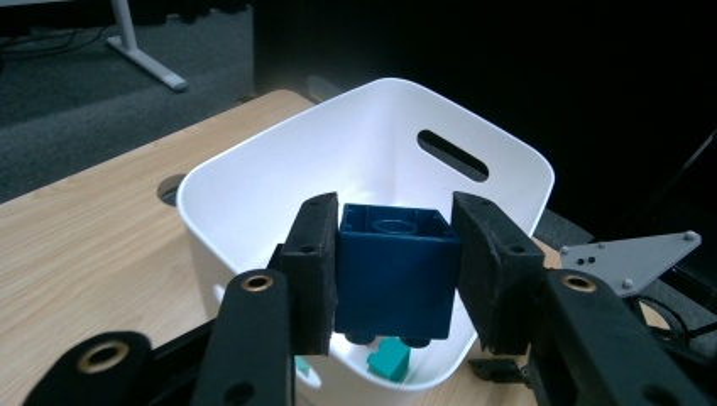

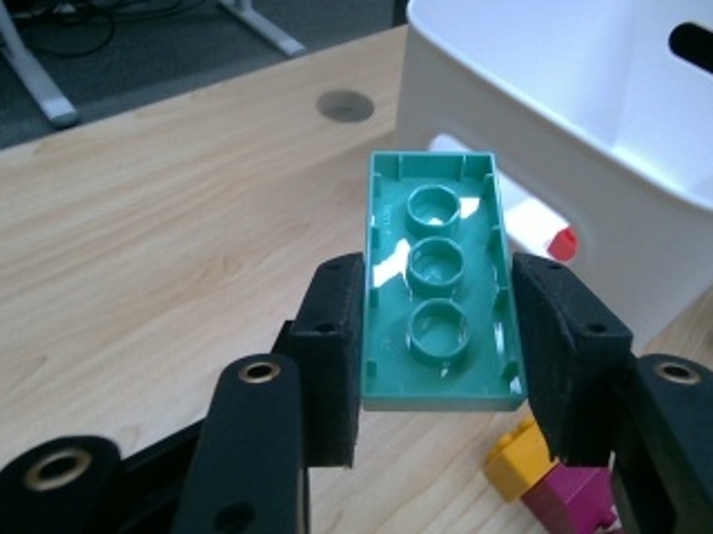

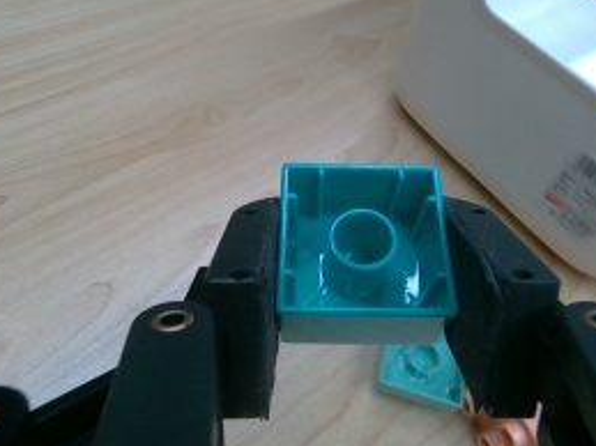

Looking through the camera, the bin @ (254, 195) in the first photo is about 0.28 m away.
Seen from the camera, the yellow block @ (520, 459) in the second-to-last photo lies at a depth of 0.21 m.
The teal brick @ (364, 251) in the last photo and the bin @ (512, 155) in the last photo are 0.15 m apart.
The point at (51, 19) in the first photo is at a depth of 1.69 m.
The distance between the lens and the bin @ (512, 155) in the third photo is 0.22 m.
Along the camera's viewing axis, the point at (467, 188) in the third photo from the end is 0.37 m out.
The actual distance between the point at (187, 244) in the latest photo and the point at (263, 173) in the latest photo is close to 0.05 m.
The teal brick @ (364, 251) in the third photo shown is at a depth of 0.10 m.
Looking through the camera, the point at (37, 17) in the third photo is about 0.29 m away.
